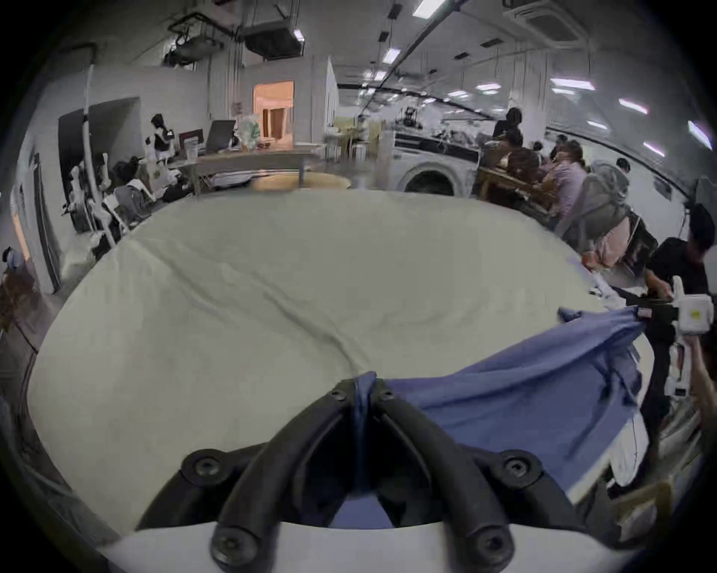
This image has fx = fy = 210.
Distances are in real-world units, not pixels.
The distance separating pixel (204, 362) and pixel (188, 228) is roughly 52.1 centimetres.
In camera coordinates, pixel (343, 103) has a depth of 513.1 centimetres.
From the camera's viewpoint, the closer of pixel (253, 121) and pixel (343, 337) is pixel (343, 337).
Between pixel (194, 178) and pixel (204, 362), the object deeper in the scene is pixel (194, 178).
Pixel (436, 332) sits 29.3 centimetres from the camera.
